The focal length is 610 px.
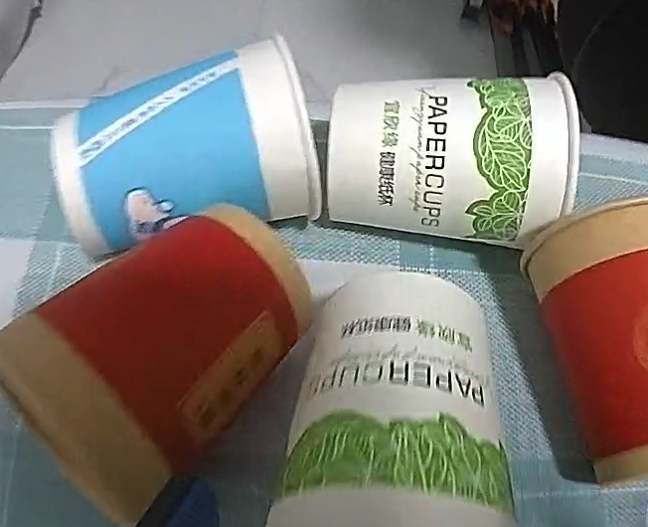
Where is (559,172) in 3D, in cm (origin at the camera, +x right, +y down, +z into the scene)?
(7.1, -2.9, 17.8)

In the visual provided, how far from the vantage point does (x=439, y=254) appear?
0.224m

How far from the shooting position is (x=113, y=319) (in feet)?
0.450

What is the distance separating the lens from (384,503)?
0.116 metres

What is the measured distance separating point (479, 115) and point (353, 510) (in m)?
0.125

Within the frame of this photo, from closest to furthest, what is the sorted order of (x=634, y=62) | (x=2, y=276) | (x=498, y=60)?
(x=2, y=276)
(x=634, y=62)
(x=498, y=60)

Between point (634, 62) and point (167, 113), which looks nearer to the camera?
point (167, 113)

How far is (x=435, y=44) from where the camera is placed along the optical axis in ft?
3.020

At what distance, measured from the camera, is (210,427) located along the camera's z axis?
0.477ft

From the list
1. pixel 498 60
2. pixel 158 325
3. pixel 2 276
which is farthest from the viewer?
pixel 498 60

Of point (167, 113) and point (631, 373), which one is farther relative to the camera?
point (167, 113)

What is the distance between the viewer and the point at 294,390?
7.53 inches

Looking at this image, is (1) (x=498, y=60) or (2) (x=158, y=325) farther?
(1) (x=498, y=60)

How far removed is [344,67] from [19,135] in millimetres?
693

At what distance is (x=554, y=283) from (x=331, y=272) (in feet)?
0.254

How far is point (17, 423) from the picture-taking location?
177 mm

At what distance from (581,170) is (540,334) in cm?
8.6

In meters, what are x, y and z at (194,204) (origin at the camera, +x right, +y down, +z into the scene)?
(-0.039, -0.018, 0.182)

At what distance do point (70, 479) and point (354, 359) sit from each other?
10.0 cm

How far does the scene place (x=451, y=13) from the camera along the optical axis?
0.970 metres

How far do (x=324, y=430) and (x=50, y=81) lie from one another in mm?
869

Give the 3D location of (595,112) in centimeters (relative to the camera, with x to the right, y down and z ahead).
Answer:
(21.3, -12.6, 44.8)

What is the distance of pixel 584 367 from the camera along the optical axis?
166 mm
